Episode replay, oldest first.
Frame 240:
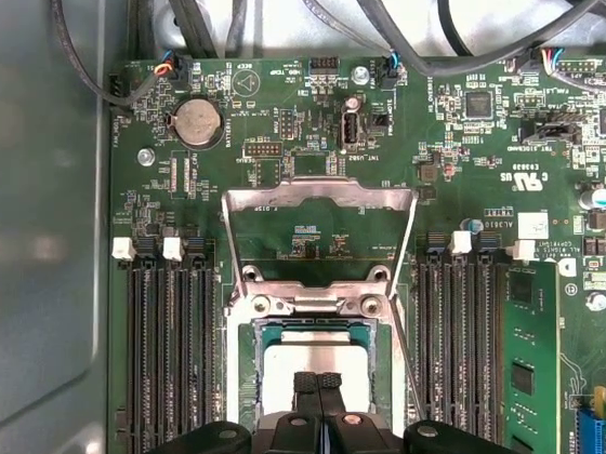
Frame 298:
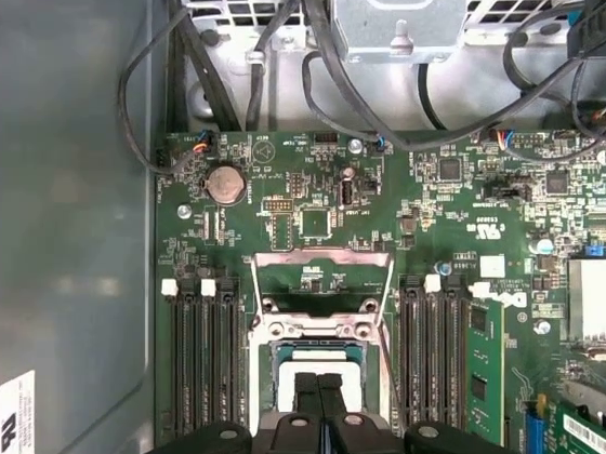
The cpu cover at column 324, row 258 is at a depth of 24 cm.
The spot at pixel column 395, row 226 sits 24 cm from the camera.
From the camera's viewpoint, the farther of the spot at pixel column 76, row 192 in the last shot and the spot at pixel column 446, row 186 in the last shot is the spot at pixel column 446, row 186 in the last shot.
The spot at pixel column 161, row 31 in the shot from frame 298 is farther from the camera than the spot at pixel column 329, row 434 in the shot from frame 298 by 10 cm.
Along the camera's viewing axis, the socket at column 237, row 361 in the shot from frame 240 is 18 cm out.
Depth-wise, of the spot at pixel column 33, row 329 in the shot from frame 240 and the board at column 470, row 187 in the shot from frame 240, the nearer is the spot at pixel column 33, row 329 in the shot from frame 240.
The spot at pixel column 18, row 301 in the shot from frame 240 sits 13 cm from the camera.
